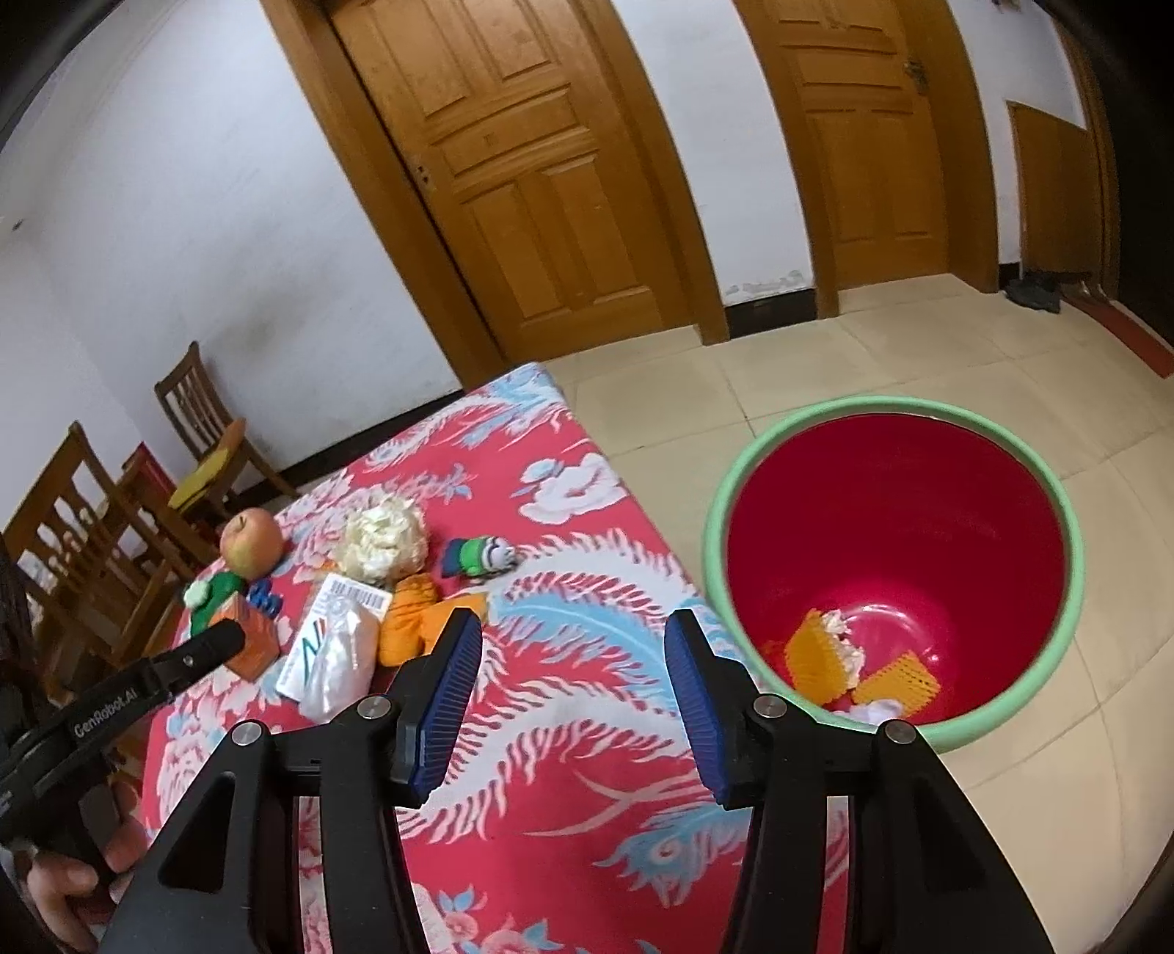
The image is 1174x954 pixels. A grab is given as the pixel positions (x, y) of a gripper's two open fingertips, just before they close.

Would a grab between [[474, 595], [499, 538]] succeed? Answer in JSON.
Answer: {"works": true}

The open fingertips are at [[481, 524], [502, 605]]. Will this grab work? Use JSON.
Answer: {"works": true}

